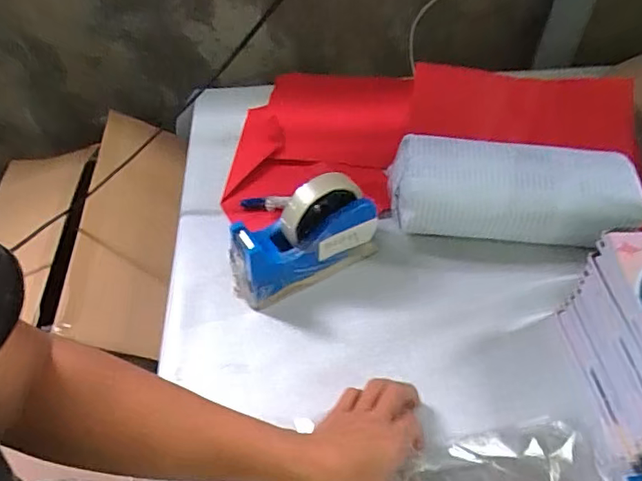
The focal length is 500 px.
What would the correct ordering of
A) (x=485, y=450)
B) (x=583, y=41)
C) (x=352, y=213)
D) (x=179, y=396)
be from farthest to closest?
(x=583, y=41) → (x=352, y=213) → (x=485, y=450) → (x=179, y=396)

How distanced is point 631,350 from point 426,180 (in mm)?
241

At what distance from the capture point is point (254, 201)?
0.62 meters

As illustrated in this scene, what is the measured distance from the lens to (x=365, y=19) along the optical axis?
2.675ft

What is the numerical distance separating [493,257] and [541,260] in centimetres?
5.1

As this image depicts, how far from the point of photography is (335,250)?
0.54 m

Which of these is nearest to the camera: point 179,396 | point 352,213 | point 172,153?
point 179,396

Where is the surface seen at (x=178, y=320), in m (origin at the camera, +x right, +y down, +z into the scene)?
(-0.151, 0.084, 0.528)

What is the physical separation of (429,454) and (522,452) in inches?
3.03

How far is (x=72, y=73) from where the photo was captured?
879 mm

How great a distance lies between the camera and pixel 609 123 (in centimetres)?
64.0

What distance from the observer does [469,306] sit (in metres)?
0.54

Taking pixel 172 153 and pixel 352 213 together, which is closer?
pixel 352 213

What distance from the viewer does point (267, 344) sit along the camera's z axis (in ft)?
1.68

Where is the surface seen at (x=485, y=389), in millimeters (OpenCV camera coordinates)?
(152, 138, 473)

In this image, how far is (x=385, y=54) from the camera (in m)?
0.86

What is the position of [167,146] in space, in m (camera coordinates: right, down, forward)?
(-0.241, -0.148, 0.784)

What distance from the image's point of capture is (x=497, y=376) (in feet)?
1.58

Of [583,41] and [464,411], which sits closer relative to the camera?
[464,411]

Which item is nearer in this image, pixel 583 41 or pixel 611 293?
pixel 611 293

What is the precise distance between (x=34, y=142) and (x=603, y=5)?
3.412 ft

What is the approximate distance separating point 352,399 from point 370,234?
190 millimetres

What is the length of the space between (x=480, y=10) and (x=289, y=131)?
16.65 inches
